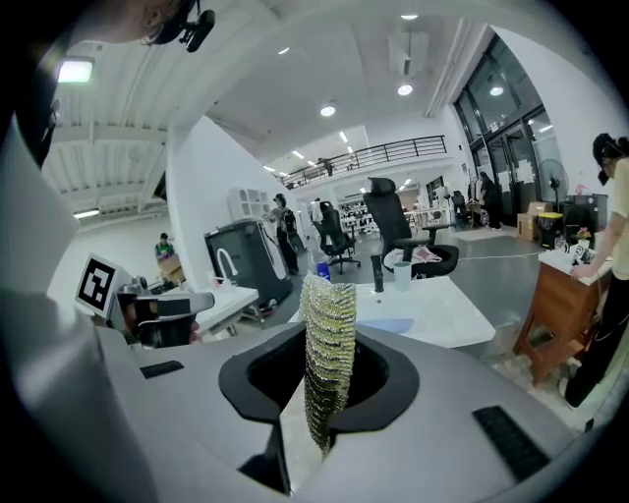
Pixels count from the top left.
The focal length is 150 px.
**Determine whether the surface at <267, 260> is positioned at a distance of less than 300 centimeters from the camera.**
Yep.

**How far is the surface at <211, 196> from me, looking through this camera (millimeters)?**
2125 millimeters.

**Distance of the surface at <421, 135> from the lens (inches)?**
159.7 inches.

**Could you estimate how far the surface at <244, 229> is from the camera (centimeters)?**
138.1 centimeters.

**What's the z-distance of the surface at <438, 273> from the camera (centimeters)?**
79.0 centimeters.

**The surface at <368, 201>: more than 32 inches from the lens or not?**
Yep.

